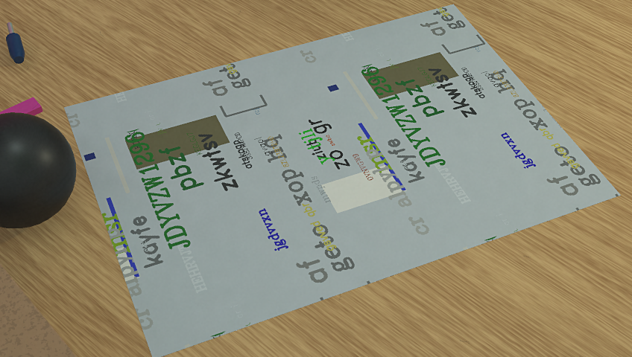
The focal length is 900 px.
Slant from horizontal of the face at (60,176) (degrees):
76
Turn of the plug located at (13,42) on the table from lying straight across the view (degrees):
68
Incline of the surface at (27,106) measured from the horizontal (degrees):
0
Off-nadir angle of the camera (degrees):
42
